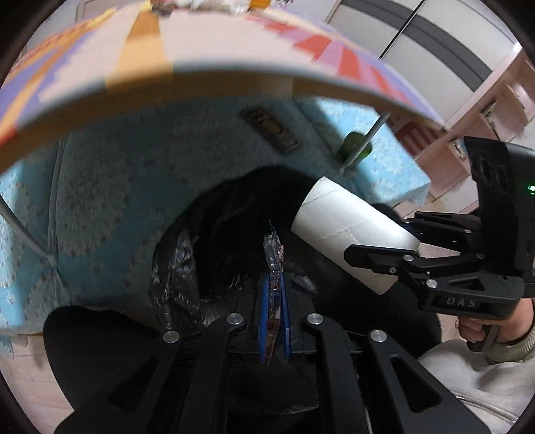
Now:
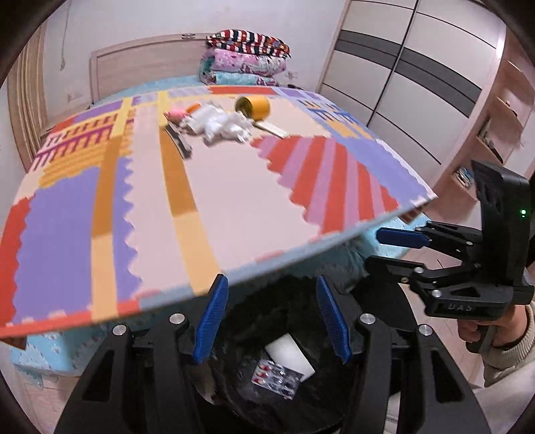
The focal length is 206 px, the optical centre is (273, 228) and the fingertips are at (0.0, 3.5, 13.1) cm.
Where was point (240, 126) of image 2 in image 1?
[234, 3]
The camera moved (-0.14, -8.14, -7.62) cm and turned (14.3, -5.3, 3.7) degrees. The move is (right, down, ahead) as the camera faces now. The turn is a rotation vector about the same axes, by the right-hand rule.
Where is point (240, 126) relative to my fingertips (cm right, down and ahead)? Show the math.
Match in image 1: (234, 3)
Lens distortion: too large to triangulate
Depth ≈ 26.4 cm
Right of the camera ≈ -4.6 cm
Down from the camera ≈ -14.5 cm
From the fingertips = (right, down, depth) - fingertips = (-4.6, -14.5, 26.4) - (0.0, 3.5, 13.1) = (-4.6, -18.0, 13.3) cm
Between the fingers? no
